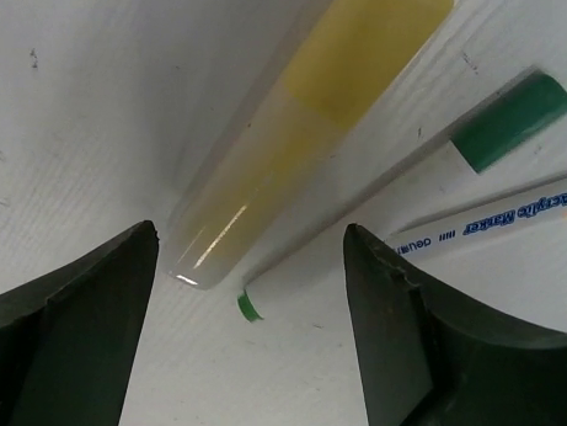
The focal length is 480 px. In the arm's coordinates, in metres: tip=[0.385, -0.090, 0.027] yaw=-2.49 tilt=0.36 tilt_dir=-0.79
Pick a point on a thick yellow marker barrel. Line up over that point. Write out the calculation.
Thick yellow marker barrel: pixel (319, 115)
Going straight down, the gripper lands at: (249, 234)
Error right in the image: about 0.019 m
Error up in the image: about 0.042 m
Image right, in the arm's axes = (cos(yaw), sin(yaw)) = (cos(-2.49), sin(-2.49)) = (-0.795, -0.606)
Image up, in the arm's axes = (-sin(yaw), cos(yaw)) = (0.606, -0.795)
Move = error right * image right + error up * image up = 0.019 * (-0.795, -0.606) + 0.042 * (0.606, -0.795) = (0.010, -0.045) m
Target = tip + move = (0.385, -0.090) + (0.010, -0.045) = (0.395, -0.135) m
Distance to move = sqrt(0.010^2 + (-0.045)^2) = 0.046 m
Lined up already (within 0.02 m)? 0.046 >= 0.02, so no
